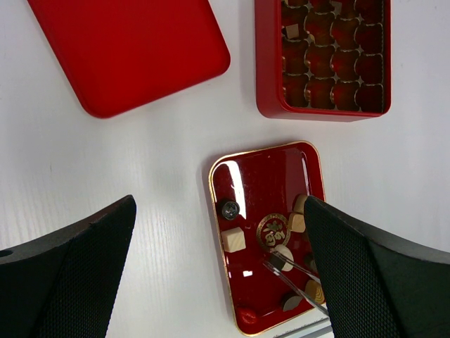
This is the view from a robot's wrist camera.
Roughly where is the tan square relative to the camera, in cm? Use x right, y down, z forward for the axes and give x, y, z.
(8.5, -17.7, 34.9)
